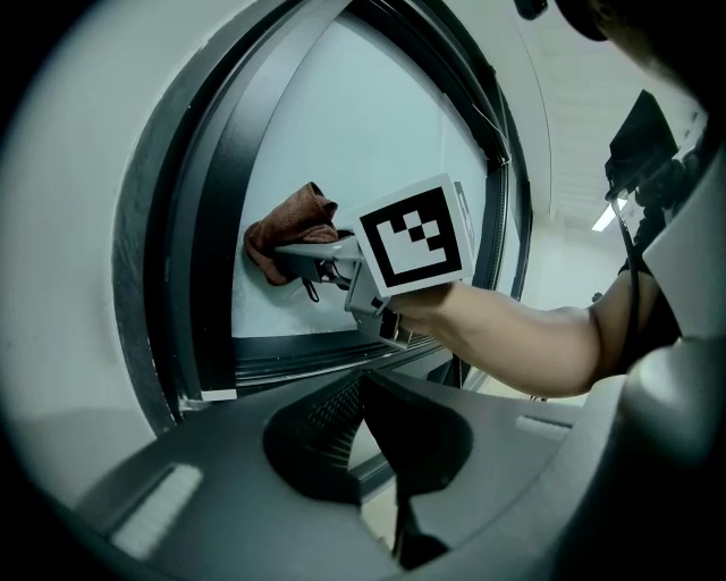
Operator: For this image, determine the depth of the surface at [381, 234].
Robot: Approx. 10.4 centimeters.
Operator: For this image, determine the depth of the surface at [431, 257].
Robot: Approx. 10.1 centimeters.
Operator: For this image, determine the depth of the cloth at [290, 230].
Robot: Approx. 16.6 centimeters.
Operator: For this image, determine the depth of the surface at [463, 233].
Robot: Approx. 9.0 centimeters.
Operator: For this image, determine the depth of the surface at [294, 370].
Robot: Approx. 18.2 centimeters.
